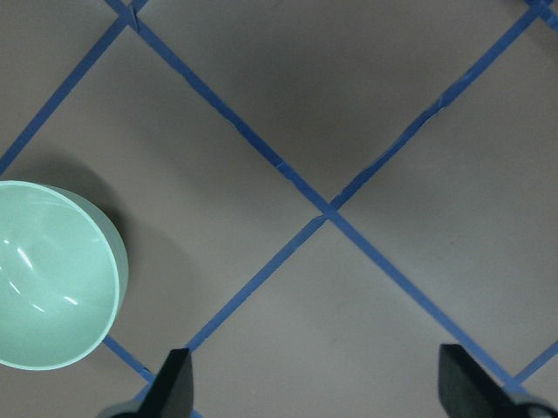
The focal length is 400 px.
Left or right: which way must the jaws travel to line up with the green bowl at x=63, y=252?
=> For alignment with the green bowl at x=63, y=252, the direction of travel is left.
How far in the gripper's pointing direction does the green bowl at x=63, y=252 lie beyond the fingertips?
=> The along-axis distance from the fingertips to the green bowl at x=63, y=252 works out to 7.8 in.
